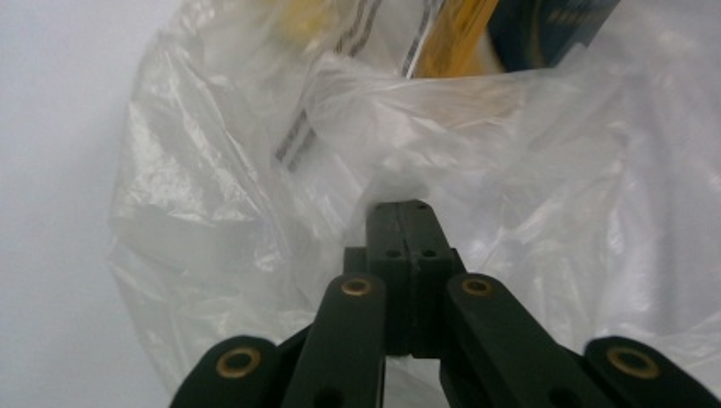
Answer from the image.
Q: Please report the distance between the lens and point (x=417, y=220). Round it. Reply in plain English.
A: I'd estimate 0.10 meters.
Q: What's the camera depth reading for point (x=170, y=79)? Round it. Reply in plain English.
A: It's about 0.13 meters away.
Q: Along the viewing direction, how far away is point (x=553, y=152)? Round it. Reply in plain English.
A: It's about 0.16 meters away.
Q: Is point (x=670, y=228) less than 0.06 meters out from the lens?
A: no
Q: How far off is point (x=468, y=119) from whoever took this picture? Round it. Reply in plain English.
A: The depth is 0.14 meters.
